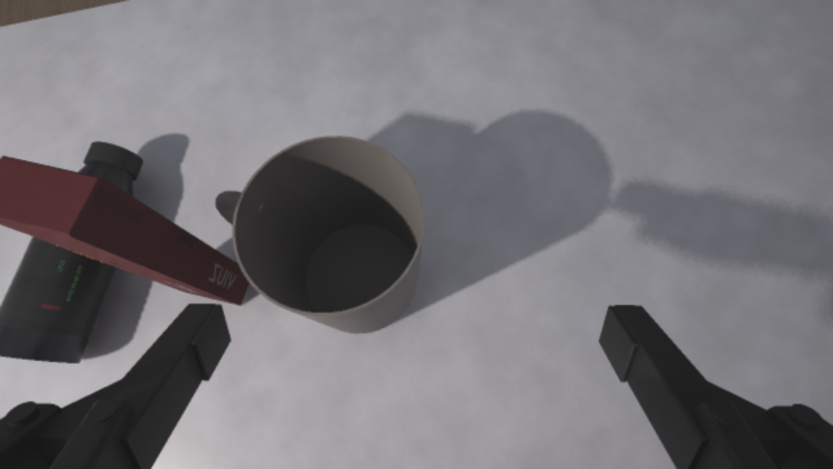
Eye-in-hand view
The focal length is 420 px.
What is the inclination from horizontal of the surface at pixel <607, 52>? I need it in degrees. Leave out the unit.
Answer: 0
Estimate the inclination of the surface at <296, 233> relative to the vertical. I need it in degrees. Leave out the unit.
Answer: 2
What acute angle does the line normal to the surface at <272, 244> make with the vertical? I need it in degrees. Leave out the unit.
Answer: 88
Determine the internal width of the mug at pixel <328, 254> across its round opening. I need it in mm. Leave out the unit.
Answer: 79
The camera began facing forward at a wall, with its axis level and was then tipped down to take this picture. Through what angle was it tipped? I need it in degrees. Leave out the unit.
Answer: 71
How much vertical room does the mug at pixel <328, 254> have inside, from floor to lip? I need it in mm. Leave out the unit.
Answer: 103
